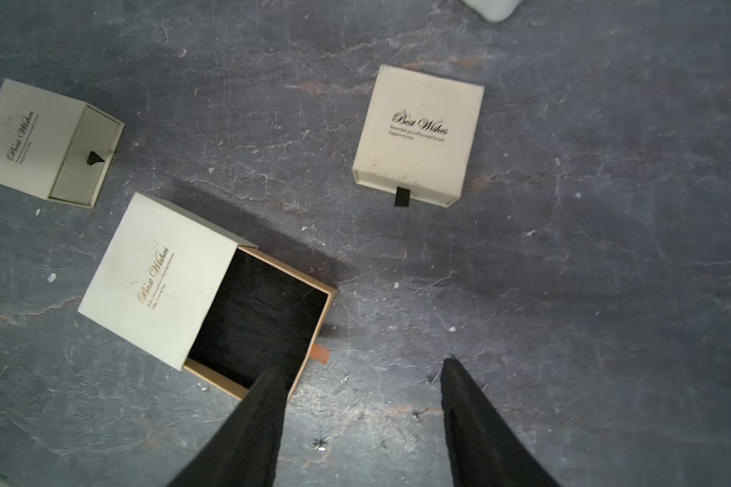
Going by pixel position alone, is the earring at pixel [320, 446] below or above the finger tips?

below

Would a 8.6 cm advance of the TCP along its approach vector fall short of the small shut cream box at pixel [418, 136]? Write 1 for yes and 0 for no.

1

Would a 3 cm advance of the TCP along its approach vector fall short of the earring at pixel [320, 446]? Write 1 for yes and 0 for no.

1

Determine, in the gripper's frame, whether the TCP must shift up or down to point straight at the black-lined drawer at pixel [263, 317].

down

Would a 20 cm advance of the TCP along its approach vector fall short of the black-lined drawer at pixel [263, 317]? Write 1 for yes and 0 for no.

0

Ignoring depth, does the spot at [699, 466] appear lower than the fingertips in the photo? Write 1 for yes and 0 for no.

1

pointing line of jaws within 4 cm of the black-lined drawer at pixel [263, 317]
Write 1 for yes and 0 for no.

0

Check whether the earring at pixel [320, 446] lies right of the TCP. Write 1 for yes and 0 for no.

0

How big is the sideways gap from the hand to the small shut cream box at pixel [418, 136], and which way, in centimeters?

4.2 to the right

